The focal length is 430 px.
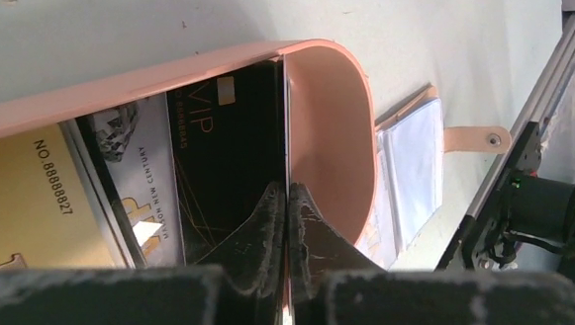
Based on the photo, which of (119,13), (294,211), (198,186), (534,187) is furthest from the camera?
(534,187)

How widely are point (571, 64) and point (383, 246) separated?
0.488 metres

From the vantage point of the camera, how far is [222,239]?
17.2 centimetres

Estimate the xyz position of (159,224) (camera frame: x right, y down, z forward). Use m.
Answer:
(-0.048, 0.024, 0.163)

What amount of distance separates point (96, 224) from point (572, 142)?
73.4 cm

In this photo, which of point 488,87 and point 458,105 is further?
point 488,87

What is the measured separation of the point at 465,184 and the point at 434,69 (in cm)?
13.3

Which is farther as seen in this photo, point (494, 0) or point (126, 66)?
point (494, 0)

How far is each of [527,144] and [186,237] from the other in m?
0.435

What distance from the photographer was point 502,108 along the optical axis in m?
0.429

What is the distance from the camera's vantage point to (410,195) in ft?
0.991

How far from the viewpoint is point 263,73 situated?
14.1 cm

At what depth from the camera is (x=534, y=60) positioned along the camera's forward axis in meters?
0.476

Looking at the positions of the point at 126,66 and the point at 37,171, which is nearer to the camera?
the point at 37,171

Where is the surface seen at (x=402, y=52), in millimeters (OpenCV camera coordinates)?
(76, -73, 277)

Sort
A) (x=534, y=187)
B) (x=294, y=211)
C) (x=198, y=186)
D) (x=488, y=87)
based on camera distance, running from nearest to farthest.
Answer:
(x=294, y=211)
(x=198, y=186)
(x=488, y=87)
(x=534, y=187)

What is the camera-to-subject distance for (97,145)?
13.9cm

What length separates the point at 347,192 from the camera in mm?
208

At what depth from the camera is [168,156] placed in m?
0.160

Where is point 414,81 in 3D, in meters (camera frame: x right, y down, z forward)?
(0.089, -0.057, 0.294)

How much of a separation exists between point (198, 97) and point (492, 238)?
0.381 m

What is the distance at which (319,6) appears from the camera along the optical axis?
0.214 metres

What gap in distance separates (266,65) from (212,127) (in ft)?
0.117
